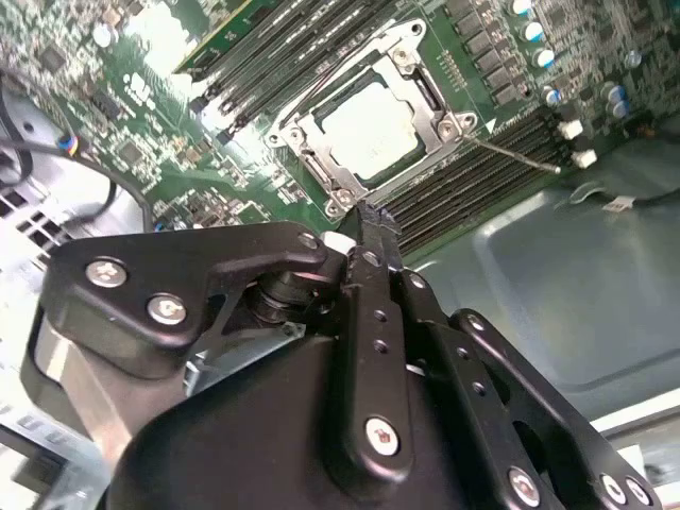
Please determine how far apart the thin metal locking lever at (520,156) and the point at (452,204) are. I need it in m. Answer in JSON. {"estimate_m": 0.046}
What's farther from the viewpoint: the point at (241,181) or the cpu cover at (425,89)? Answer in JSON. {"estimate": "point at (241,181)"}
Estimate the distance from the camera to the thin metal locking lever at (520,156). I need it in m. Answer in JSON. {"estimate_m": 0.238}
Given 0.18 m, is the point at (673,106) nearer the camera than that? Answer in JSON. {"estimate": false}
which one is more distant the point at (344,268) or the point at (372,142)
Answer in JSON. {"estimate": "point at (372,142)"}
